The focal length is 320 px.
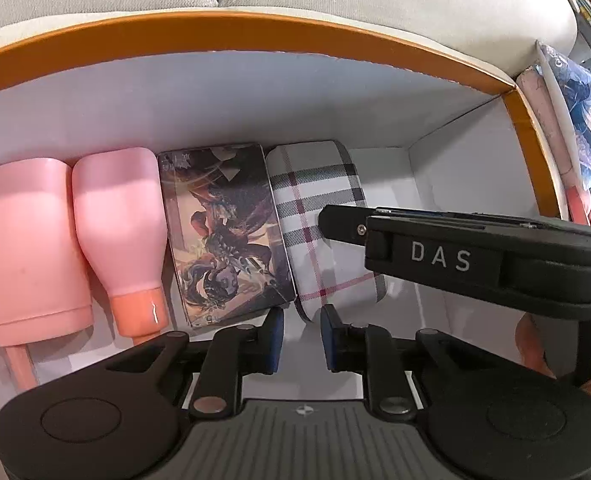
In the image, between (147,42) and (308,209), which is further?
(308,209)

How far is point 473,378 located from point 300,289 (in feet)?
0.34

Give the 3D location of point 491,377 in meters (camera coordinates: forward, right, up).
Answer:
(0.059, 0.047, -0.034)

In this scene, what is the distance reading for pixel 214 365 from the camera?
0.248 feet

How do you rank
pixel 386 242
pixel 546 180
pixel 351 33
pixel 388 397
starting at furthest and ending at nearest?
pixel 546 180 → pixel 386 242 → pixel 351 33 → pixel 388 397

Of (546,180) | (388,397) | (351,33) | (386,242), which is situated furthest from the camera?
(546,180)

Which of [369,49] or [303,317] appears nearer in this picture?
[369,49]

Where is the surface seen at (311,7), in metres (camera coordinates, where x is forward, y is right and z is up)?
(0.272, 0.014, 0.254)

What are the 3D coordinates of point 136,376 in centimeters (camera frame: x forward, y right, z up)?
(6.5, -4.0, -3.4)

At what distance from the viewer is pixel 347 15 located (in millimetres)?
294

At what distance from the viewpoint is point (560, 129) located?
0.42 metres

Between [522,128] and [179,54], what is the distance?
7.05 inches

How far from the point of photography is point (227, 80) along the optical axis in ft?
0.31

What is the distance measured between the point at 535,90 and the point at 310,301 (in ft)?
2.23

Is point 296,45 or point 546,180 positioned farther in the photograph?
point 546,180

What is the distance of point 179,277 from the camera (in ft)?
0.42

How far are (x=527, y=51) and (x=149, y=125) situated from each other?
710 millimetres

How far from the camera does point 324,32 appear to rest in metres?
0.08

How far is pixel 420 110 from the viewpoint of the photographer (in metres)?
0.16

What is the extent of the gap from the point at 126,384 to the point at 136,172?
8.2cm

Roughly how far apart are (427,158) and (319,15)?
8.10 inches

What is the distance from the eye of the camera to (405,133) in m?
0.19

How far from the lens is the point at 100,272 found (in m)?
0.11
